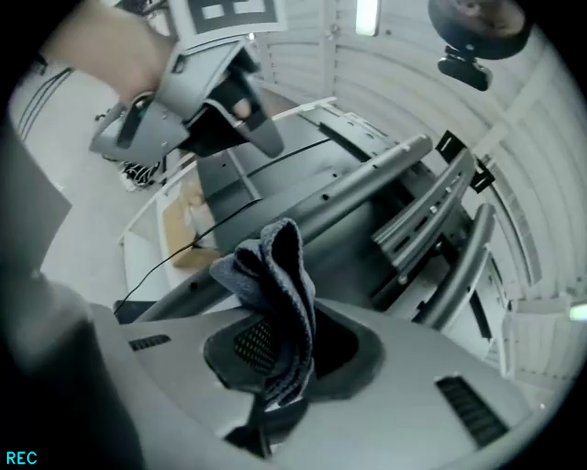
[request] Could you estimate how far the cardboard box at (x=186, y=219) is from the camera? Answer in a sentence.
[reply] The camera sees the cardboard box at (x=186, y=219) at a depth of 0.561 meters.
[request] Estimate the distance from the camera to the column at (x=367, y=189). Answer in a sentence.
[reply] Measured from the camera, the column at (x=367, y=189) is 0.170 meters away.
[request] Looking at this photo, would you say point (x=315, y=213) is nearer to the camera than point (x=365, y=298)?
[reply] yes
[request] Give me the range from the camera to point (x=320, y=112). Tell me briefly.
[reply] The depth at point (x=320, y=112) is 0.486 meters.
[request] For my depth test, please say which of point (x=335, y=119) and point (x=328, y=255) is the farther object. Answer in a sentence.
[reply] When point (x=335, y=119) and point (x=328, y=255) are compared by camera distance, the farther is point (x=335, y=119).
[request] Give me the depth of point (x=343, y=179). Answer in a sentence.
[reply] From the viewpoint of this photo, point (x=343, y=179) is 0.172 meters away.
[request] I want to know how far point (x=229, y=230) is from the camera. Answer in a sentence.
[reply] In this image, the depth of point (x=229, y=230) is roughly 0.256 meters.
